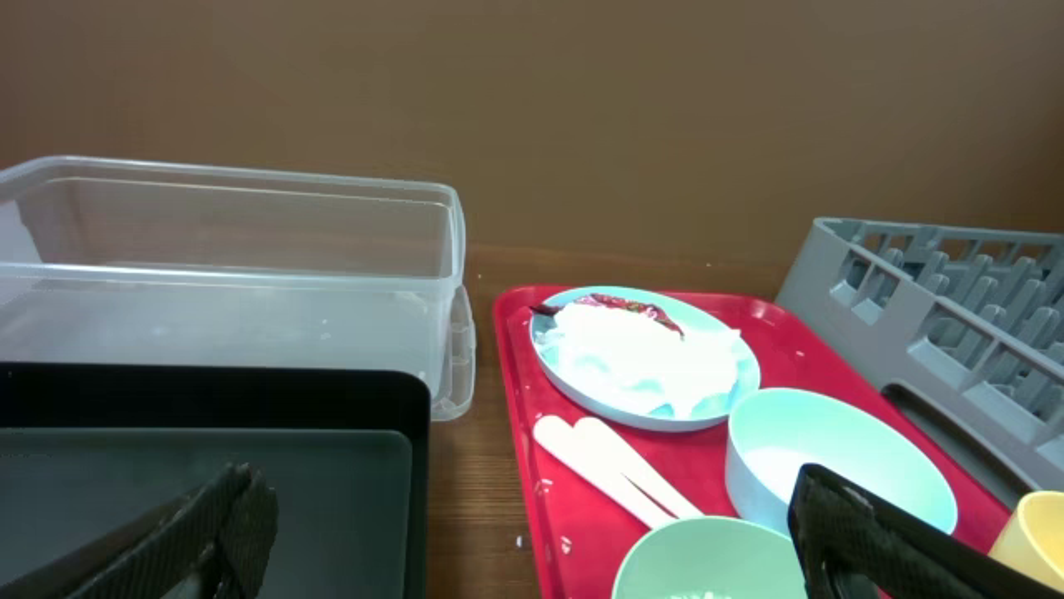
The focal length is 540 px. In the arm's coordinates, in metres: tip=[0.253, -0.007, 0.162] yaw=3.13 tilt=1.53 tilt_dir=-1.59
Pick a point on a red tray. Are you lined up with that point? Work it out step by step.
Red tray: at (586, 531)
Where the gripper would land if lowered vertically: below the image
Error right in the image: about 0.054 m
Error up in the image: about 0.130 m
Image right, in the arm's axes = (cos(yaw), sin(yaw)) = (cos(3.13), sin(3.13)) = (-1.000, 0.012)
Image up, in the arm's axes = (-sin(yaw), cos(yaw)) = (-0.012, -1.000)
Move = error right * image right + error up * image up = 0.054 * (-1.000, 0.012) + 0.130 * (-0.012, -1.000) = (-0.056, -0.129) m
Target = tip + move = (0.253, -0.007) + (-0.056, -0.129) = (0.197, -0.136) m
Distance to move = sqrt((-0.056)^2 + (-0.129)^2) = 0.141 m
Lined up (within 0.02 m)? 0.141 >= 0.02, so no
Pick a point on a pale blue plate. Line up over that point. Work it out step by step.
Pale blue plate: at (692, 318)
Where the gripper would land if lowered vertically: below the image
Error right in the image: about 0.169 m
Error up in the image: about 0.358 m
Image right, in the arm's axes = (cos(yaw), sin(yaw)) = (cos(3.13), sin(3.13)) = (-1.000, 0.012)
Image up, in the arm's axes = (-sin(yaw), cos(yaw)) = (-0.012, -1.000)
Move = error right * image right + error up * image up = 0.169 * (-1.000, 0.012) + 0.358 * (-0.012, -1.000) = (-0.173, -0.356) m
Target = tip + move = (0.253, -0.007) + (-0.173, -0.356) = (0.080, -0.363) m
Distance to move = sqrt((-0.173)^2 + (-0.356)^2) = 0.396 m
Lined up to begin with (within 0.02 m)? 0.396 >= 0.02, so no
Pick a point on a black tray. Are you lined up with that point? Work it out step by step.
Black tray: at (120, 435)
Where the gripper would land if lowered vertically: below the image
Error right in the image: about -0.218 m
Error up in the image: about 0.167 m
Image right, in the arm's axes = (cos(yaw), sin(yaw)) = (cos(3.13), sin(3.13)) = (-1.000, 0.012)
Image up, in the arm's axes = (-sin(yaw), cos(yaw)) = (-0.012, -1.000)
Move = error right * image right + error up * image up = -0.218 * (-1.000, 0.012) + 0.167 * (-0.012, -1.000) = (0.216, -0.170) m
Target = tip + move = (0.253, -0.007) + (0.216, -0.170) = (0.469, -0.177) m
Distance to move = sqrt(0.216^2 + (-0.170)^2) = 0.275 m
Lined up (within 0.02 m)? 0.275 >= 0.02, so no
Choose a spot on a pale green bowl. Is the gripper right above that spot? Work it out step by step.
Pale green bowl: at (715, 554)
Where the gripper would land if lowered vertically: below the image
Error right in the image: about 0.107 m
Error up in the image: about 0.097 m
Image right, in the arm's axes = (cos(yaw), sin(yaw)) = (cos(3.13), sin(3.13)) = (-1.000, 0.012)
Image up, in the arm's axes = (-sin(yaw), cos(yaw)) = (-0.012, -1.000)
Move = error right * image right + error up * image up = 0.107 * (-1.000, 0.012) + 0.097 * (-0.012, -1.000) = (-0.108, -0.096) m
Target = tip + move = (0.253, -0.007) + (-0.108, -0.096) = (0.145, -0.103) m
Distance to move = sqrt((-0.108)^2 + (-0.096)^2) = 0.144 m
Lined up (within 0.02 m)? 0.144 >= 0.02, so no
